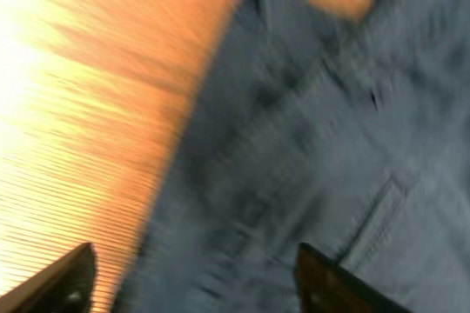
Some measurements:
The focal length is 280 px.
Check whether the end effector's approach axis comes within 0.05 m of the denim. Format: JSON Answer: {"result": false}
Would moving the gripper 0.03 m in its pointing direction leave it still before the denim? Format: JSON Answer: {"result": true}
